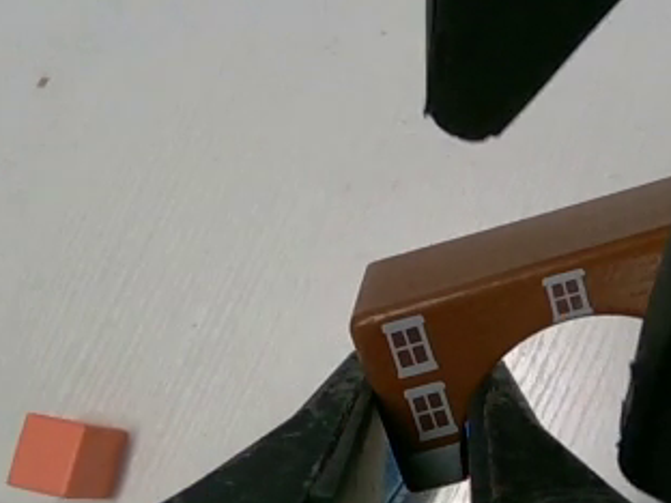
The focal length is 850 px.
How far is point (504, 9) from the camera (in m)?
0.131
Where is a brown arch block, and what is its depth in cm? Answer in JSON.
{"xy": [444, 310], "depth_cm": 11.8}
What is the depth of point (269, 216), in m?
0.379
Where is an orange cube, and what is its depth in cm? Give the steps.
Pixel: (67, 456)
Endpoints: (18, 449), (122, 470)
Apparent size = √((122 - 18)² + (470 - 449)²) = 106 px
Actual size ≈ 4.1 cm
Distance = focal length · actual size / apparent size = 850 · 4.1 / 106 = 32.9 cm
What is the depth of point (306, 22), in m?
0.403
